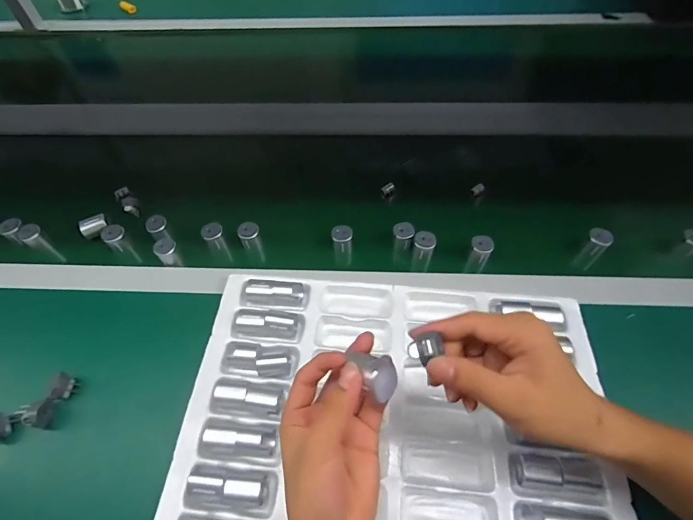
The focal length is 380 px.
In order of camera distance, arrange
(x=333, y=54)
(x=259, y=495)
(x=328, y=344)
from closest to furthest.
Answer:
(x=259, y=495), (x=328, y=344), (x=333, y=54)

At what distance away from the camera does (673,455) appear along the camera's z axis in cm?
29.2

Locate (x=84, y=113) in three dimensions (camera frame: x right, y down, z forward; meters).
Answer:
(-0.512, -0.288, 0.733)

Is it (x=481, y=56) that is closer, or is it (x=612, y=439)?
(x=612, y=439)

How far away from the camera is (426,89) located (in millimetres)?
2097

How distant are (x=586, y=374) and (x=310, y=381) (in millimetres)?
335

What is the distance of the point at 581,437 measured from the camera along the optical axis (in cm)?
26.6

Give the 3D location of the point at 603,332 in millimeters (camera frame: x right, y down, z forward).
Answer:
(320, 90, 485)

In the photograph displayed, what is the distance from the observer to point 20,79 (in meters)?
1.13

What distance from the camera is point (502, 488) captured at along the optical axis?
0.39 m

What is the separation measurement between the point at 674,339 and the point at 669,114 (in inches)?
25.14

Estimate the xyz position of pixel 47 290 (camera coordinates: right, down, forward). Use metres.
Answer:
(-0.437, 0.043, 0.557)

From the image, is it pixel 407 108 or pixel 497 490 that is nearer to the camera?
pixel 497 490

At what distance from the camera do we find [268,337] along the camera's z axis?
1.578ft

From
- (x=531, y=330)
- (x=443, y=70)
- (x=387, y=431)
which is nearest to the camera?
(x=531, y=330)

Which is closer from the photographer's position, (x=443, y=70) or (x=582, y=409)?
(x=582, y=409)

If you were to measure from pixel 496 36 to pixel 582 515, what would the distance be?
177.6 centimetres

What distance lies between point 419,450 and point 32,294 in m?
0.57

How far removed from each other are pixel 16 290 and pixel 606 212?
88.0 centimetres

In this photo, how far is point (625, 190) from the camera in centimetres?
56.8

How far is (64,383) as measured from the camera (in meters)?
0.45

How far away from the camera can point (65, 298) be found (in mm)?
570

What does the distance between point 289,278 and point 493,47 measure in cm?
166.8
